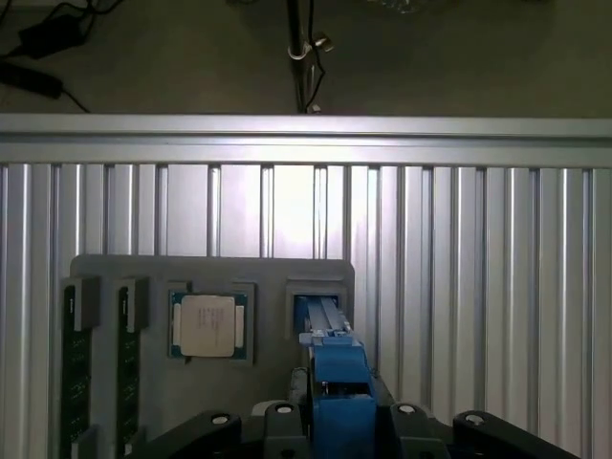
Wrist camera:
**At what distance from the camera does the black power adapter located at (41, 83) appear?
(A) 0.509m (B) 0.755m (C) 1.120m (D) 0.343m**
(C) 1.120m

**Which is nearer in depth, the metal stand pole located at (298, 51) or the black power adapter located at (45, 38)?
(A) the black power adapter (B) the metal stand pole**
(B) the metal stand pole

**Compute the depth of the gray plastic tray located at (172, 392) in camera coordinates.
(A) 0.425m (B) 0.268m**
(B) 0.268m

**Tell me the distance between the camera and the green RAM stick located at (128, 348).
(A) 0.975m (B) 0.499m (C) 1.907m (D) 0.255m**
(D) 0.255m

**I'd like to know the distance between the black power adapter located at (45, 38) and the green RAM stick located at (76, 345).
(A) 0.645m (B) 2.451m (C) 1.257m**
(C) 1.257m

